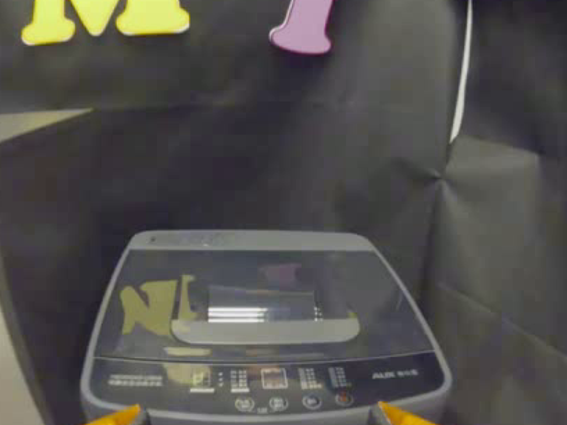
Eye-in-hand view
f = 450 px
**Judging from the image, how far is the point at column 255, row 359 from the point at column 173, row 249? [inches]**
approx. 9 in

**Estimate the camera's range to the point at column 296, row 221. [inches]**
approx. 41 in

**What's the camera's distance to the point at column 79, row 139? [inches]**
approx. 23 in

